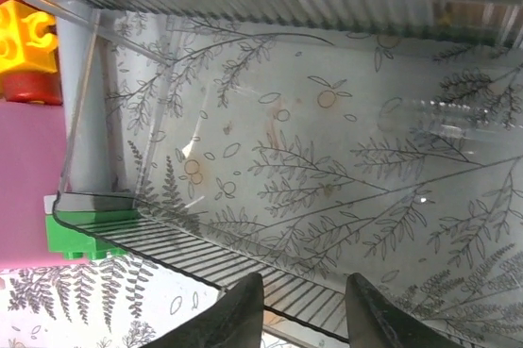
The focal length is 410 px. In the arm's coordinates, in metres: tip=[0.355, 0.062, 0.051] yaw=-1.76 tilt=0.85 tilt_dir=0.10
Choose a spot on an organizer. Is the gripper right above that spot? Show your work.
Organizer: pixel (470, 170)
Spot straight below the gripper: (336, 263)
Gap right in the image: about 0.059 m
Gap up in the image: about 0.042 m
Image right, in the arm's axes = (cos(yaw), sin(yaw)) = (cos(-1.76), sin(-1.76)) = (-0.188, -0.982)
Image up, in the arm's axes = (-sin(yaw), cos(yaw)) = (0.982, -0.188)
Move = gap right * image right + gap up * image up = 0.059 * (-0.188, -0.982) + 0.042 * (0.982, -0.188) = (0.030, -0.066) m
Goal = tip + move = (0.355, 0.062) + (0.030, -0.066) = (0.385, -0.004) m
Distance to move = sqrt(0.030^2 + (-0.066)^2) = 0.072 m
Lined up (within 0.02 m)? 0.072 >= 0.02, so no
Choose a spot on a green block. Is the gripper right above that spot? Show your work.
Green block: pixel (70, 242)
Spot straight below the gripper: (336, 263)
Gap right in the image: about -0.127 m
Gap up in the image: about 0.010 m
Image right, in the arm's axes = (cos(yaw), sin(yaw)) = (cos(-1.76), sin(-1.76)) = (-0.188, -0.982)
Image up, in the arm's axes = (-sin(yaw), cos(yaw)) = (0.982, -0.188)
Move = gap right * image right + gap up * image up = -0.127 * (-0.188, -0.982) + 0.010 * (0.982, -0.188) = (0.034, 0.123) m
Goal = tip + move = (0.355, 0.062) + (0.034, 0.123) = (0.389, 0.185) m
Distance to move = sqrt(0.034^2 + 0.123^2) = 0.128 m
Lined up (within 0.02 m)? 0.128 >= 0.02, so no
